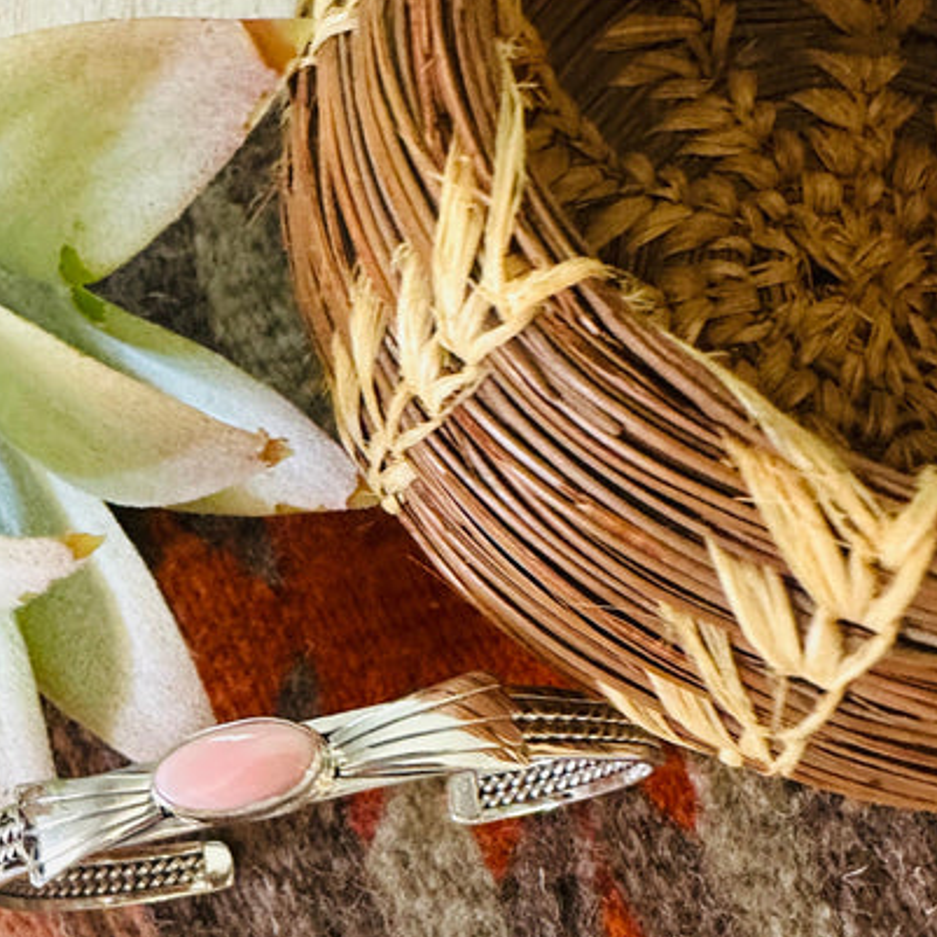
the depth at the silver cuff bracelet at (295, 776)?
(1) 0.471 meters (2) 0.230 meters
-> 2
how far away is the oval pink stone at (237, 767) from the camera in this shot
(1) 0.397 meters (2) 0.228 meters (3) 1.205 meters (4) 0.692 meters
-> 2
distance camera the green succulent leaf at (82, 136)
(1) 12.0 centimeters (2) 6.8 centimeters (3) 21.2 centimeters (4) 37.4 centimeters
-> 3
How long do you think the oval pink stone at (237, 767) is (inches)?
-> 0.6 inches
